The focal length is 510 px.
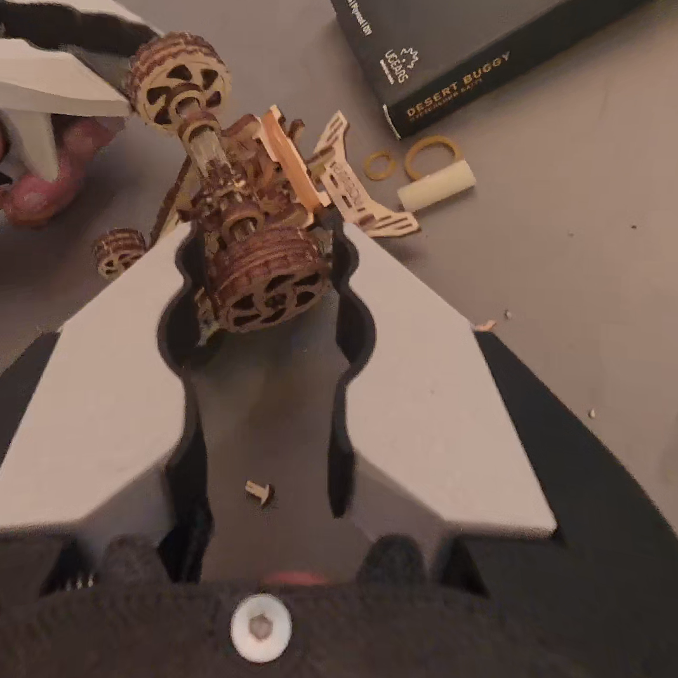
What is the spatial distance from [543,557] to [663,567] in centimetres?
1.3

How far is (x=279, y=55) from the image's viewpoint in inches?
9.63

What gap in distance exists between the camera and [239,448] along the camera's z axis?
18.9 centimetres

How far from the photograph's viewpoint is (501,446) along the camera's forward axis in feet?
0.26

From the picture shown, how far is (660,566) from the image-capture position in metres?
0.07

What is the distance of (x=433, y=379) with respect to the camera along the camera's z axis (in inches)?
3.45

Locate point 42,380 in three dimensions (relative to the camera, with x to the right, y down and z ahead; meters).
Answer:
(-0.048, 0.007, 0.077)

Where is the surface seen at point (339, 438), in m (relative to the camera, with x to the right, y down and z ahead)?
(-0.001, 0.014, 0.076)

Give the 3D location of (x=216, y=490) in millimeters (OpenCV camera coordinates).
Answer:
(-46, 53, 188)

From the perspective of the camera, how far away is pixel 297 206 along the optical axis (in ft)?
0.49

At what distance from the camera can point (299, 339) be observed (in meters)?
0.19

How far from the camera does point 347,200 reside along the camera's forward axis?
0.602 ft

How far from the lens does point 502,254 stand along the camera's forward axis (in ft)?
0.57
